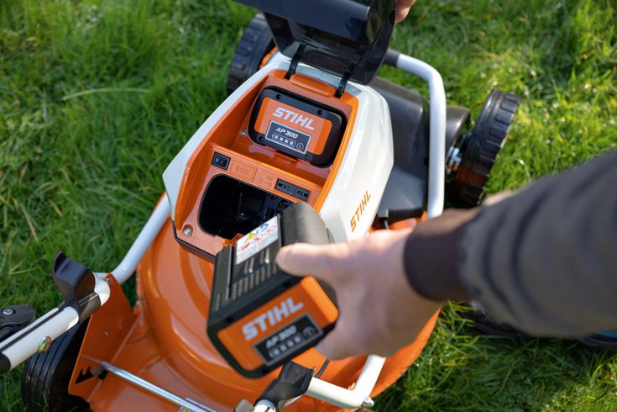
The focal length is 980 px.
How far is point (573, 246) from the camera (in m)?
0.821
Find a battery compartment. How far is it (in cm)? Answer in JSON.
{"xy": [236, 207], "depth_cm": 125.5}
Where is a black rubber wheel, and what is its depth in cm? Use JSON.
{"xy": [480, 149], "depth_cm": 143.0}
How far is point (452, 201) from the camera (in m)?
1.566
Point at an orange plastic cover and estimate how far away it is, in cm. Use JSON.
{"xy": [295, 124], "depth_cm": 122.2}
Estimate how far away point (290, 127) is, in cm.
122.2
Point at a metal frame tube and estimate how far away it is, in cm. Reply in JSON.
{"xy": [434, 129], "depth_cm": 135.5}
